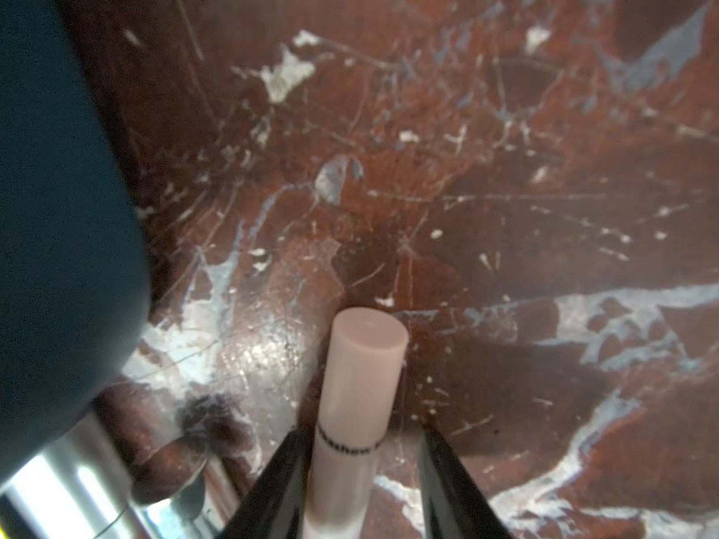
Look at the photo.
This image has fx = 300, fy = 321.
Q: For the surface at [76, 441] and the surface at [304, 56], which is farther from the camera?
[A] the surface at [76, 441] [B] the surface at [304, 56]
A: [A] the surface at [76, 441]
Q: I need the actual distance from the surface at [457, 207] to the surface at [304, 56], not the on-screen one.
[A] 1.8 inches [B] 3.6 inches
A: [A] 1.8 inches
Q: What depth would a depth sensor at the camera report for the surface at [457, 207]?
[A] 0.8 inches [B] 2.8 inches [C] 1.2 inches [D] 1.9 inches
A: [B] 2.8 inches
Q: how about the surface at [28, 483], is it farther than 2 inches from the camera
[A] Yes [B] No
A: [A] Yes
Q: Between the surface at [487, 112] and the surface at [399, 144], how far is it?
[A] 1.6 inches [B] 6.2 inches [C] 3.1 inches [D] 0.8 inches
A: [D] 0.8 inches
